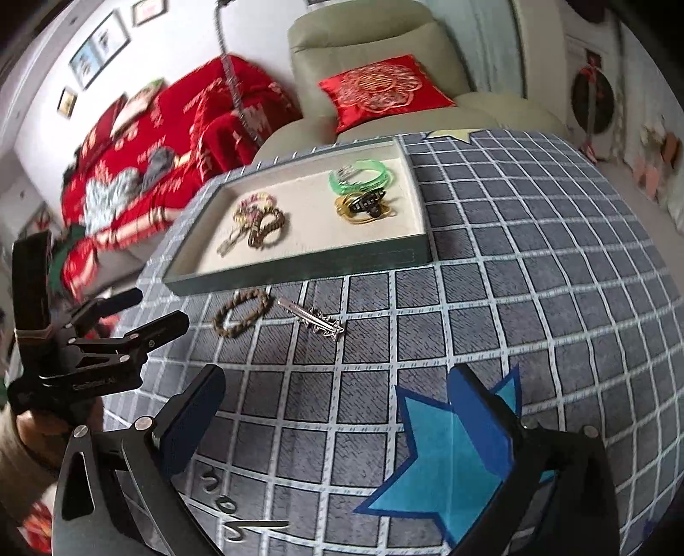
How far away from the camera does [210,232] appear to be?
350 millimetres

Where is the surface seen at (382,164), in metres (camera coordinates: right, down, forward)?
(0.060, -0.160, 0.300)

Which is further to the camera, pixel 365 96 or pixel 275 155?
pixel 365 96

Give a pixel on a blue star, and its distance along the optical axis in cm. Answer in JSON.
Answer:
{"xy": [449, 462], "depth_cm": 12.2}

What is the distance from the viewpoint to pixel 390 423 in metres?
0.149

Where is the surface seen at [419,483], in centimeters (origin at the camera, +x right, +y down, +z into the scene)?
(5.0, 11.3, 12.0)

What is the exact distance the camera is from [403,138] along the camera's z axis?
37.5cm

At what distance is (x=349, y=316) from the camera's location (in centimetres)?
20.5

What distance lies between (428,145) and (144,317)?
48.9 centimetres

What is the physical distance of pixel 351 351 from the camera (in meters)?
0.187

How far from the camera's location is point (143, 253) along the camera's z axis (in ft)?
3.936

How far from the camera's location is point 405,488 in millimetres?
121

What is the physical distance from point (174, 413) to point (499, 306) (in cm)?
20.6

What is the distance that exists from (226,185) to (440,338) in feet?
1.282

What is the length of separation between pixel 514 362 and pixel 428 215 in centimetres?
16.4

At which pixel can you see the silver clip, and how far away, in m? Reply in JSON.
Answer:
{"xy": [312, 319], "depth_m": 0.205}

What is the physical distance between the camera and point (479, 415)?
7.5 centimetres

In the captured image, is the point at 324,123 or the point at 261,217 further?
the point at 324,123

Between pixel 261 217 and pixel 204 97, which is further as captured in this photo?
pixel 204 97
